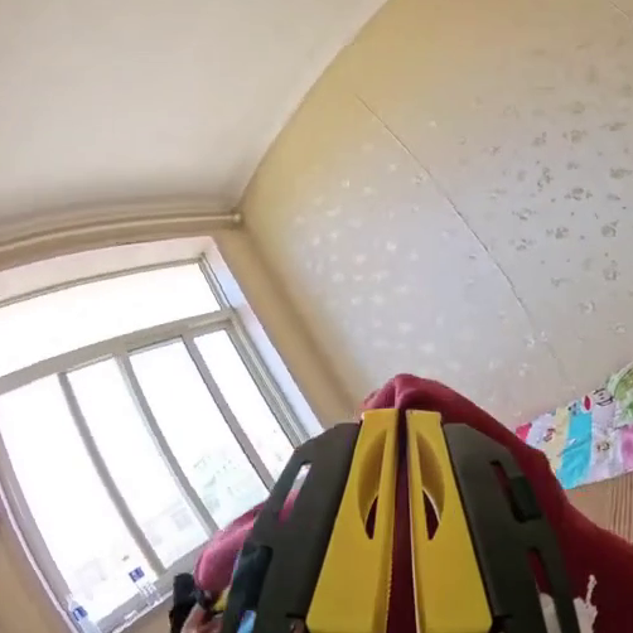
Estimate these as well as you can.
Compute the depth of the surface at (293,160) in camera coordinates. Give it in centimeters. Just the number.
347.6
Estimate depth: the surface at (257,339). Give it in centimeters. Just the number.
360.2
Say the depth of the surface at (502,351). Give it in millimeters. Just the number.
2229
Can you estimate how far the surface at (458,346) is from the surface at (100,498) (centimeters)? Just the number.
290.1
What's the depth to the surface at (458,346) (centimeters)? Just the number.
247.3
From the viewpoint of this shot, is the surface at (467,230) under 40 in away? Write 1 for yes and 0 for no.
0
